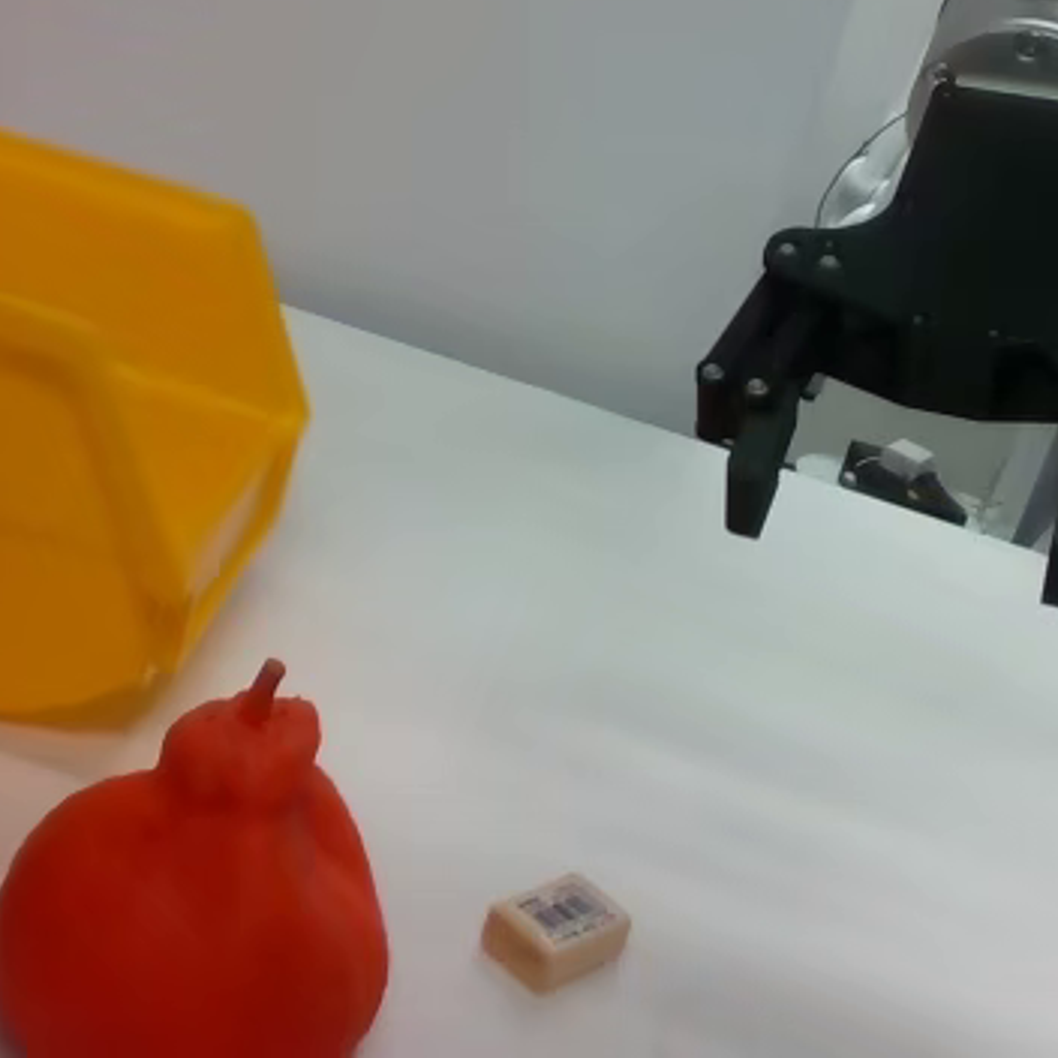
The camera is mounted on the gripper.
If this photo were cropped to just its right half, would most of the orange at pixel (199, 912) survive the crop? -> No
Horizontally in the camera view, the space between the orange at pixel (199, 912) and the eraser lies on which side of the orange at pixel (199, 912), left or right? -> Right
